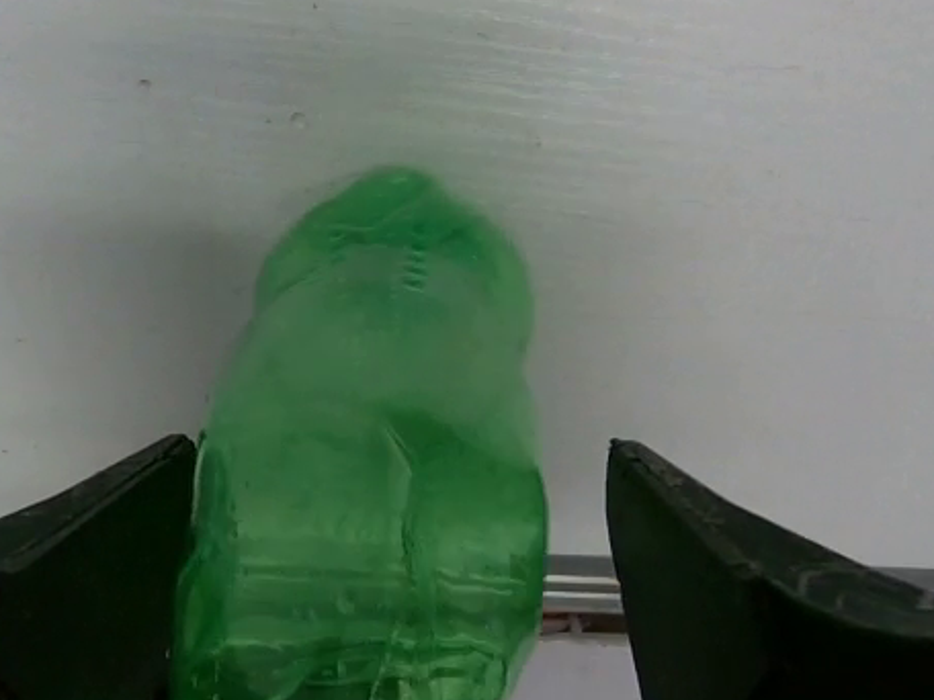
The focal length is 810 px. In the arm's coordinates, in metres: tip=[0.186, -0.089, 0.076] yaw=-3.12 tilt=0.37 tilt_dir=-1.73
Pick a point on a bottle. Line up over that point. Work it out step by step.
Bottle: pixel (359, 588)
Going straight down, the gripper lands at: (391, 299)
Offset right in the picture: about -0.007 m
Offset up in the picture: about 0.007 m (measured parallel to the ground, though from here the point appears below the landing spot)
Picture right, in the arm's axes = (cos(yaw), sin(yaw)) = (cos(-3.12), sin(-3.12)) = (-1.000, -0.022)
Picture up, in the arm's axes = (-sin(yaw), cos(yaw)) = (0.022, -1.000)
Move = offset right * picture right + offset up * picture up = -0.007 * (-1.000, -0.022) + 0.007 * (0.022, -1.000) = (0.007, -0.007) m
Goal = tip + move = (0.186, -0.089) + (0.007, -0.007) = (0.193, -0.096) m
Distance to move = sqrt(0.007^2 + (-0.007)^2) = 0.010 m
Lined up before moving (within 0.02 m)? 0.010 < 0.02, so yes
